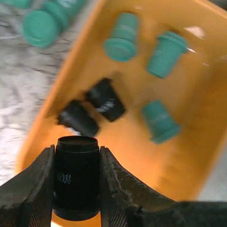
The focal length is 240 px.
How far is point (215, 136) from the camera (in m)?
0.228
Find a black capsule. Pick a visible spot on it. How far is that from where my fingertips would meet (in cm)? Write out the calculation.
Where the fingertips would meet: pixel (71, 154), depth: about 14.9 cm
Black capsule: pixel (76, 176), depth: about 12.5 cm
Ahead = object depth - fingertip depth = 12.5 - 14.9 = -2.4 cm
Right of the fingertips: about 0.3 cm
Down from the fingertips: about 0.9 cm
Total distance = sqrt(ahead^2 + right^2 + down^2) = sqrt((-2.4)^2 + 0.3^2 + 0.9^2) = 2.6 cm
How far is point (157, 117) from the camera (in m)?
0.250
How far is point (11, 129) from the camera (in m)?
0.277
